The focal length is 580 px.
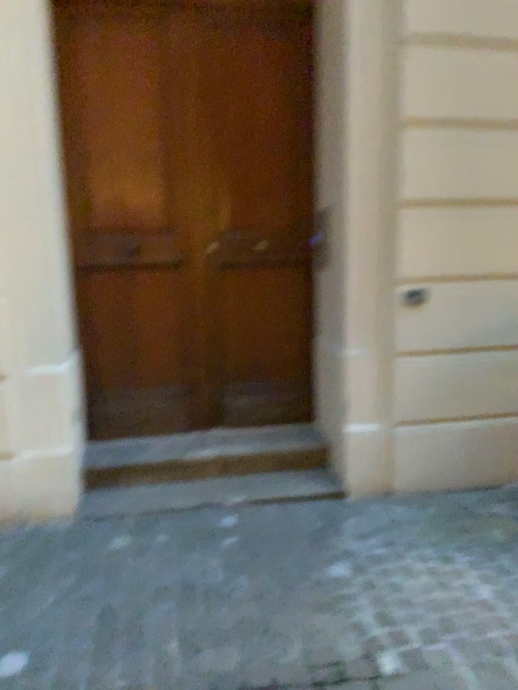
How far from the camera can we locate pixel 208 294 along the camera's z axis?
3.36 meters

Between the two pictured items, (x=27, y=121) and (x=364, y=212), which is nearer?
(x=27, y=121)

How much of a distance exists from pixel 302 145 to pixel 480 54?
102 centimetres

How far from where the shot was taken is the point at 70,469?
2.81 m

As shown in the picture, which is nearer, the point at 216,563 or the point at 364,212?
the point at 216,563

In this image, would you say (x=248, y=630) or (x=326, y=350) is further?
(x=326, y=350)

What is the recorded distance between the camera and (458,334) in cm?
303

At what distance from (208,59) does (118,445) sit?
216cm

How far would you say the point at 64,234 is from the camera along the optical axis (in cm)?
272

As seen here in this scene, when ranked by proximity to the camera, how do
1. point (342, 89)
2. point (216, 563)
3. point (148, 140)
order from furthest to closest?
point (148, 140), point (342, 89), point (216, 563)

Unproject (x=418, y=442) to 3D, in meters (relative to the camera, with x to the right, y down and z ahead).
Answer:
(0.86, 0.56, 3.09)

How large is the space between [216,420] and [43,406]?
1.08 m

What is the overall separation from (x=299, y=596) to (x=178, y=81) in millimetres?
2630

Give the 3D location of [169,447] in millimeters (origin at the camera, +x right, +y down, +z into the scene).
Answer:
(-488, 612, 3211)

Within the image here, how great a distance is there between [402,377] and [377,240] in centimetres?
73

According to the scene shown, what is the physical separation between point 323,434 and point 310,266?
3.25ft

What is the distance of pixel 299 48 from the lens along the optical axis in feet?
10.6

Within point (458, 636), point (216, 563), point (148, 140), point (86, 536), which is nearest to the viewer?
point (458, 636)

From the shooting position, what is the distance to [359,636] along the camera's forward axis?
1.99m

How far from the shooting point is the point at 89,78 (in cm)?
306

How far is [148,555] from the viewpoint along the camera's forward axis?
8.07 ft

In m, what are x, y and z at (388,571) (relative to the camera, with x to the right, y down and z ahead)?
(0.54, 0.96, 2.37)

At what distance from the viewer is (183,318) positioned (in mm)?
3354
